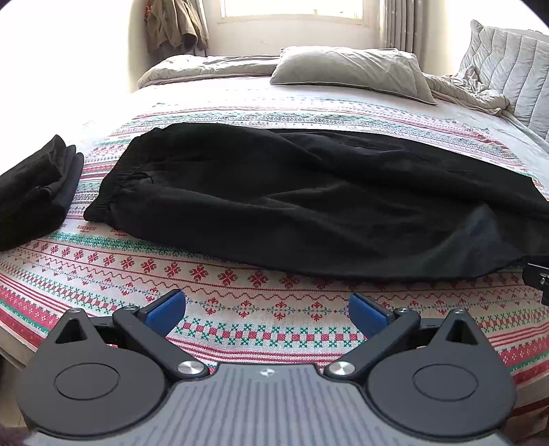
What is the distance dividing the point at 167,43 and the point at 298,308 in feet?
7.55

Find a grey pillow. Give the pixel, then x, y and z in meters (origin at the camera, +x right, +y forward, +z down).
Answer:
[349, 70], at (0.306, 0.780, -0.605)

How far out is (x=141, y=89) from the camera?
0.96 m

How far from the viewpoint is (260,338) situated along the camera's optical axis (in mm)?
185

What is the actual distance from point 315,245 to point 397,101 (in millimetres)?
784

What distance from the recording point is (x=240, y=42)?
1.90 metres

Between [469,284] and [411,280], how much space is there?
0.265 ft

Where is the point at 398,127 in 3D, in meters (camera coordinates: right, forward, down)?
(0.318, 0.524, -0.253)

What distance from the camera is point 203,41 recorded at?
5.638ft

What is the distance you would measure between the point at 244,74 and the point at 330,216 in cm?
103.8

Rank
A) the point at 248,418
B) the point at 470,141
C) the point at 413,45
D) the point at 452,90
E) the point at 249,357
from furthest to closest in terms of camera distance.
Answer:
the point at 413,45 → the point at 452,90 → the point at 470,141 → the point at 249,357 → the point at 248,418

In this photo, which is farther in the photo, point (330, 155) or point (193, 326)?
point (330, 155)

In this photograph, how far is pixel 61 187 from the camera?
0.975ft

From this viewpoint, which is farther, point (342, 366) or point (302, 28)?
point (302, 28)

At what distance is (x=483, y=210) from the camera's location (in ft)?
0.89

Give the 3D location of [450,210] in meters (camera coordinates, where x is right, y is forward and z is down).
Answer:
(0.245, 0.279, -0.029)

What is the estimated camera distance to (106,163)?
416mm

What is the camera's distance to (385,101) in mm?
703

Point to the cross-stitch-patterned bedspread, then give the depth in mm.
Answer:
(240, 329), 191 mm
